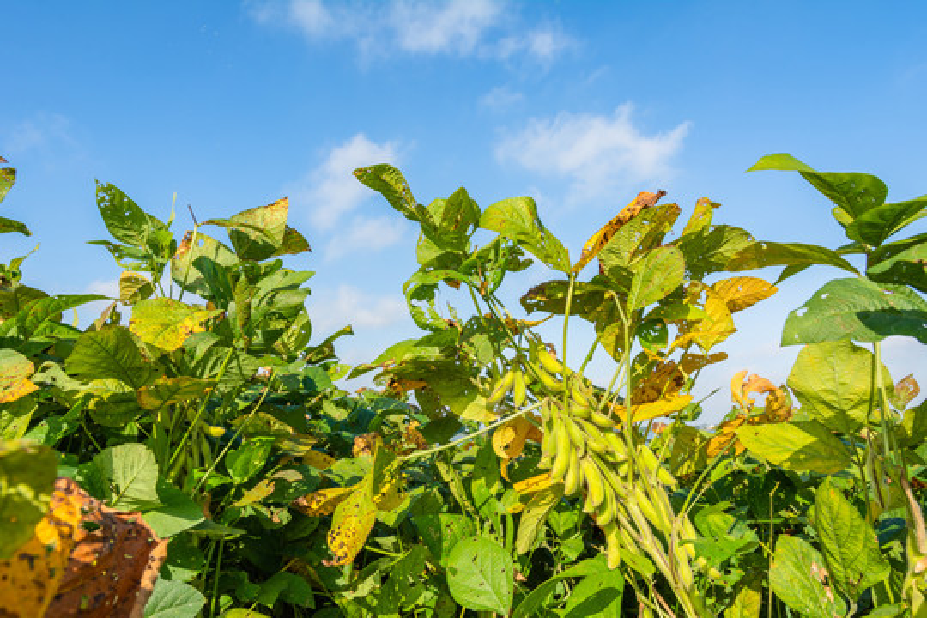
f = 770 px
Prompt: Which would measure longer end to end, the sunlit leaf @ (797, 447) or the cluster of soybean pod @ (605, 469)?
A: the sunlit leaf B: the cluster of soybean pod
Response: B: the cluster of soybean pod

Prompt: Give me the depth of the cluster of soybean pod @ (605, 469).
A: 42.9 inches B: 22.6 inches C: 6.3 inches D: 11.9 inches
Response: B: 22.6 inches

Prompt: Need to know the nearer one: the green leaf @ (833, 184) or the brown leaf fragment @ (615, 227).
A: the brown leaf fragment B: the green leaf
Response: B: the green leaf

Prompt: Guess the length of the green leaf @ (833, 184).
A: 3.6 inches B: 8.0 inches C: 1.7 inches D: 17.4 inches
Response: A: 3.6 inches

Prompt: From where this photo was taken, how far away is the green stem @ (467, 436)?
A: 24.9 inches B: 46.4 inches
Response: A: 24.9 inches

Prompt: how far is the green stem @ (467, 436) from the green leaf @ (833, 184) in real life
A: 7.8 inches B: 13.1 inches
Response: B: 13.1 inches

